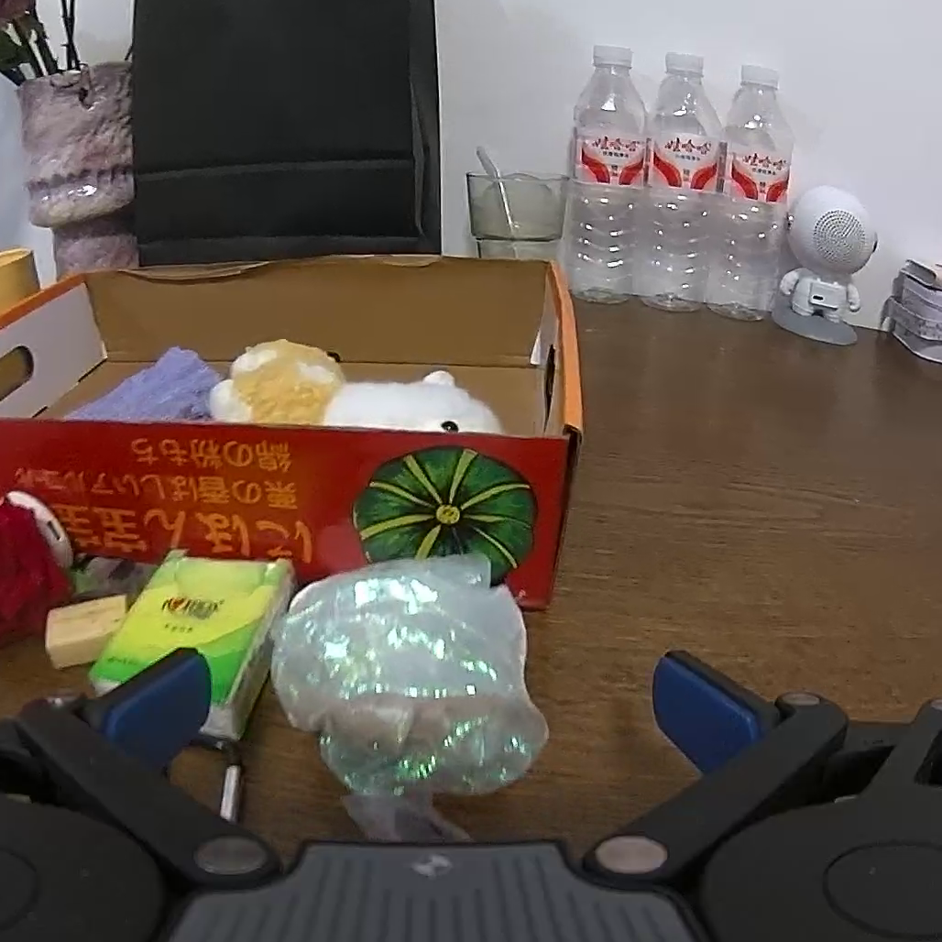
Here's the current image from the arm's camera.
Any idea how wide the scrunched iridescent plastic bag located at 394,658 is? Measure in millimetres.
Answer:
Approximately 61 mm
